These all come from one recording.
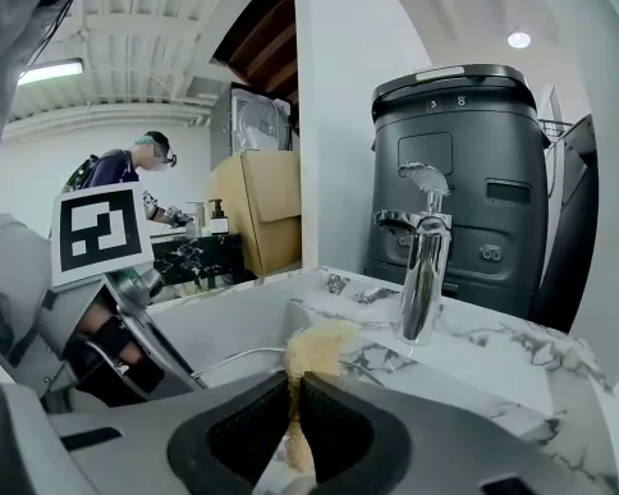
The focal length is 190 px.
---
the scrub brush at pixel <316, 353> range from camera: 10.5 cm
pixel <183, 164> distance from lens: 288.6 cm
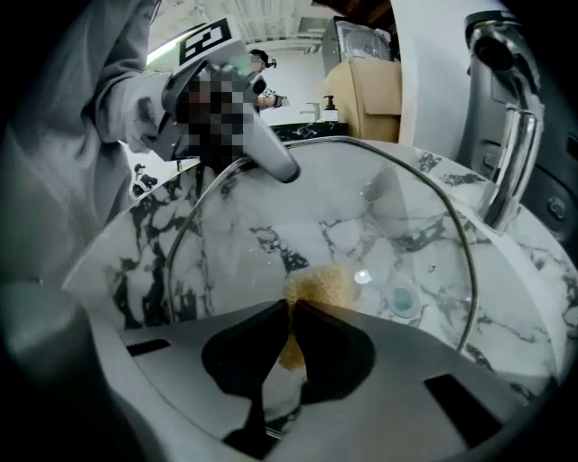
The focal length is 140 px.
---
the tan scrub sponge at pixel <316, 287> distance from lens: 11.4 cm
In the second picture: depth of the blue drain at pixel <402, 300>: 15.1 cm
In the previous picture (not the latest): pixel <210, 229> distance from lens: 70.1 cm
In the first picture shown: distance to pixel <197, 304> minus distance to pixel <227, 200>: -58.3 cm
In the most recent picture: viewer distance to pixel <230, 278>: 20.0 cm
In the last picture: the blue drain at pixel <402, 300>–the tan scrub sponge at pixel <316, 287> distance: 14.9 cm
